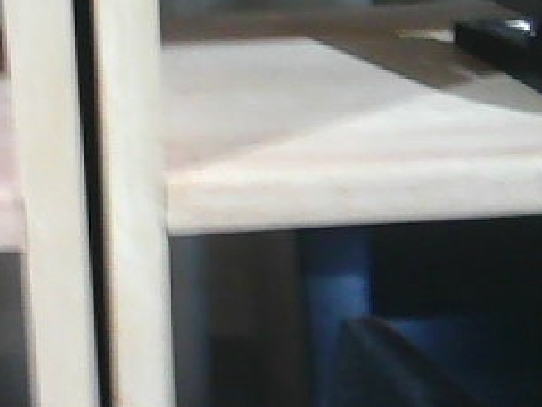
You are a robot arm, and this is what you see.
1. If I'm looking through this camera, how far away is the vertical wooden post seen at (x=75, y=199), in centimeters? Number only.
24.8
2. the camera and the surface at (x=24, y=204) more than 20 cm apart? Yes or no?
Yes
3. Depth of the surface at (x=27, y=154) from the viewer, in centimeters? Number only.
24.0
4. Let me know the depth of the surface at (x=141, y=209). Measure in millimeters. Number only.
256
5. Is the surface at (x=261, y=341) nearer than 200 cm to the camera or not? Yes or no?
Yes
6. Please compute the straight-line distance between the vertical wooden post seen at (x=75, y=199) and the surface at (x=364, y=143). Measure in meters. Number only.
0.101
